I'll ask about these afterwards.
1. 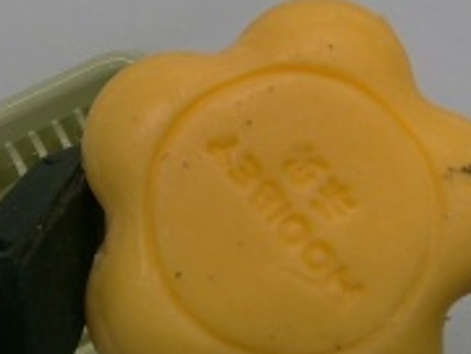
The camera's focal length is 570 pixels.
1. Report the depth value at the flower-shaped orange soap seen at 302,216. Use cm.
7.0
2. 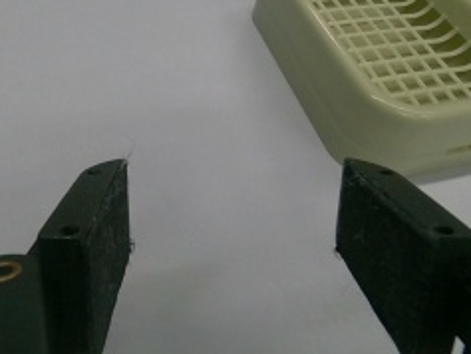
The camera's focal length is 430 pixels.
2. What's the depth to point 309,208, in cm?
16.2
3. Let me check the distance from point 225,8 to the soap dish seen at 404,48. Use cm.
9.1
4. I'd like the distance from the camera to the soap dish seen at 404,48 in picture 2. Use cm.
20.0
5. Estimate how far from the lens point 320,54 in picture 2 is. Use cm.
17.3
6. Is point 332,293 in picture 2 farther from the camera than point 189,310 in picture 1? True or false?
True.
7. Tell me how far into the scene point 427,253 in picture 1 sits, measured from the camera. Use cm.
7.1
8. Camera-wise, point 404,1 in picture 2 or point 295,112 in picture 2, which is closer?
point 295,112 in picture 2
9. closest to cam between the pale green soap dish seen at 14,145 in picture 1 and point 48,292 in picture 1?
point 48,292 in picture 1
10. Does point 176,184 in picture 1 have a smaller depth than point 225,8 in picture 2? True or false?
True.
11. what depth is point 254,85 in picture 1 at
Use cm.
7.1
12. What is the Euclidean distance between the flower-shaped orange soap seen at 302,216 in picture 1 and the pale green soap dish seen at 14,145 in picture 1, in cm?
15.2
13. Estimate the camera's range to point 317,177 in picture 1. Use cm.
7.0
